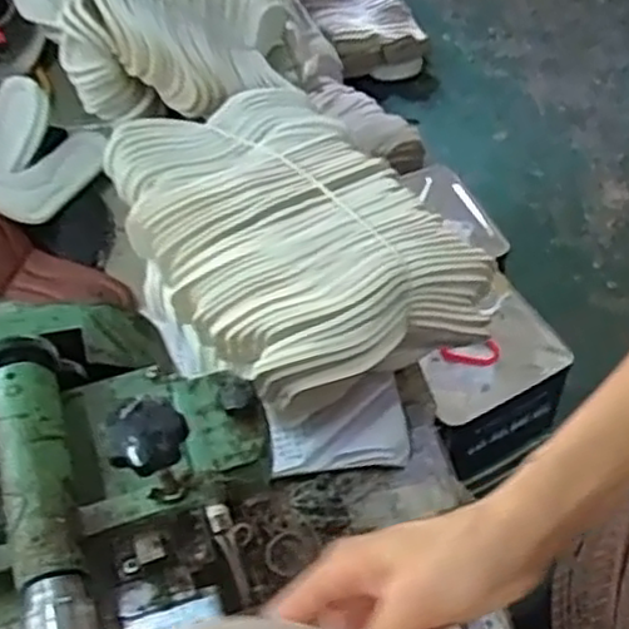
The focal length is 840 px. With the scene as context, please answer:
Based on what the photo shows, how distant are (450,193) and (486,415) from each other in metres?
0.448

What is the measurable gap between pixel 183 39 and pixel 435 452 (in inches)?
22.96

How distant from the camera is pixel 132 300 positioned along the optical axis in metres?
0.910

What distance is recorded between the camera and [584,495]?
1.190 feet

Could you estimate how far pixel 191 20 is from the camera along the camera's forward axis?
1.034 metres

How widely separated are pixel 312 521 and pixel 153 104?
20.62 inches

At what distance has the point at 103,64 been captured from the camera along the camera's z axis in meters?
0.933

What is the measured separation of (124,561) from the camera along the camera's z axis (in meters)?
0.461

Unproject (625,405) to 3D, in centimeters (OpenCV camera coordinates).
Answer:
(14.5, 4.2, 37.5)

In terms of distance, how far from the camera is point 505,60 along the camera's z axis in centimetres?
223.5

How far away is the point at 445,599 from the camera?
35.4 cm

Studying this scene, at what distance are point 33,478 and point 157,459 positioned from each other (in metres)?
0.096

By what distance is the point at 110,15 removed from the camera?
93.8cm

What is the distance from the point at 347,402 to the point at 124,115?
1.443 ft

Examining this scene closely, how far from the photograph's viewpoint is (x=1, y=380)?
49.6 centimetres

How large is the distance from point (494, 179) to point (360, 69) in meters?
0.446

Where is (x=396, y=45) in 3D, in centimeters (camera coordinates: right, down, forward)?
(22.0, -66.6, 222.6)

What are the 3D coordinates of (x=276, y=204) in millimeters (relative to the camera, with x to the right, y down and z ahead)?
(-29, -93, 772)
